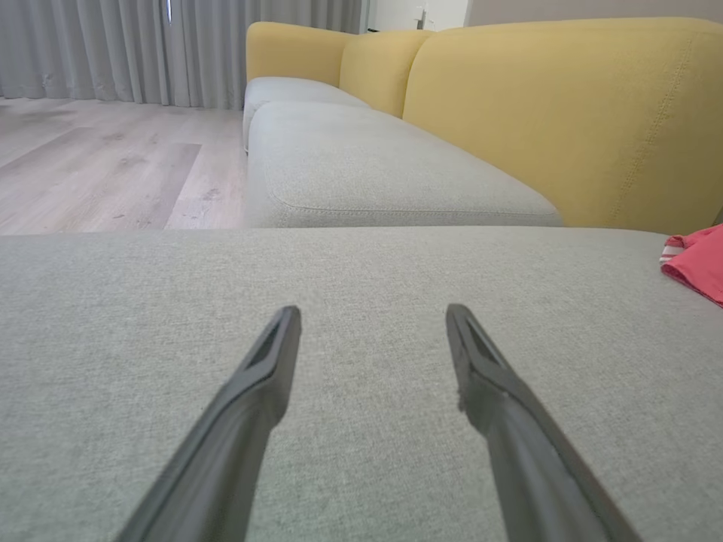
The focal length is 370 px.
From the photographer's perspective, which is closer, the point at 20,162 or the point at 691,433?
the point at 691,433

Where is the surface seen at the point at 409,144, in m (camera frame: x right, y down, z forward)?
(0.108, -0.286, 0.838)

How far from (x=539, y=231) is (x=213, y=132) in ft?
8.011

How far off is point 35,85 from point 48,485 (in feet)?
12.900

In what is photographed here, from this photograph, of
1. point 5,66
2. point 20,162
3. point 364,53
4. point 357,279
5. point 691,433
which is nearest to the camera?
point 691,433

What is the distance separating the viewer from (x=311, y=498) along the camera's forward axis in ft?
0.434

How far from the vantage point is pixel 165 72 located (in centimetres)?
303.9

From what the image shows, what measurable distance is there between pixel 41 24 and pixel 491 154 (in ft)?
11.617

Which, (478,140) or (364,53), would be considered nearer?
(478,140)

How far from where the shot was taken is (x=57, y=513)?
118 mm

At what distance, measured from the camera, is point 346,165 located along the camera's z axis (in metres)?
0.639

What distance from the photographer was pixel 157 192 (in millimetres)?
1396

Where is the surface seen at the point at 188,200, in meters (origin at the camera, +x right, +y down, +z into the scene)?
(-0.632, -0.258, 1.368)

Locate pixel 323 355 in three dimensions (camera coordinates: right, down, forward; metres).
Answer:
(-0.020, 0.045, 0.195)

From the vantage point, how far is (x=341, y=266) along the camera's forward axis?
11.33 inches

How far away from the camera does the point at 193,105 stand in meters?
3.192

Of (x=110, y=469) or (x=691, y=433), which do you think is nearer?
(x=110, y=469)

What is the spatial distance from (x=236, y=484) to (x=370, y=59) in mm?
2149

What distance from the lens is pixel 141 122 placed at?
8.066ft

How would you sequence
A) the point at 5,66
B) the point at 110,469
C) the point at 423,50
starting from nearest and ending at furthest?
the point at 110,469 < the point at 423,50 < the point at 5,66

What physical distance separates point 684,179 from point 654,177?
0.214 ft

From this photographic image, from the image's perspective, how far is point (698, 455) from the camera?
0.543 ft

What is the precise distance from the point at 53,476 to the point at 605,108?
83.3 centimetres
